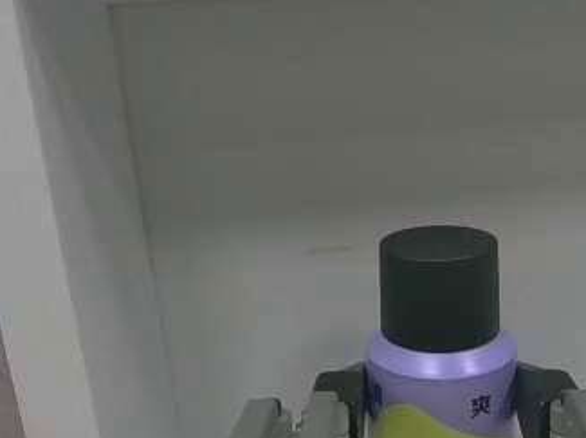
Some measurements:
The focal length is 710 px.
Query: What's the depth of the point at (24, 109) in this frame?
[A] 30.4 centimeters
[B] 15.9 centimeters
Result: B
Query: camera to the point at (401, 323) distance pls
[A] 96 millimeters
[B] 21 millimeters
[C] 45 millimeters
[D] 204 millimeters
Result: D
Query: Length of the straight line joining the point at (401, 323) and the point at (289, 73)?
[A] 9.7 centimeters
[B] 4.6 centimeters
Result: A
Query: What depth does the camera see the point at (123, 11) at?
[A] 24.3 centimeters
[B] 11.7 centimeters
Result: A
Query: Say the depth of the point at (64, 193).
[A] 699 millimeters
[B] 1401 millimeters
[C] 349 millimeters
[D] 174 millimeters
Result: D
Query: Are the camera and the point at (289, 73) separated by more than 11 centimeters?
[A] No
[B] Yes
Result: B
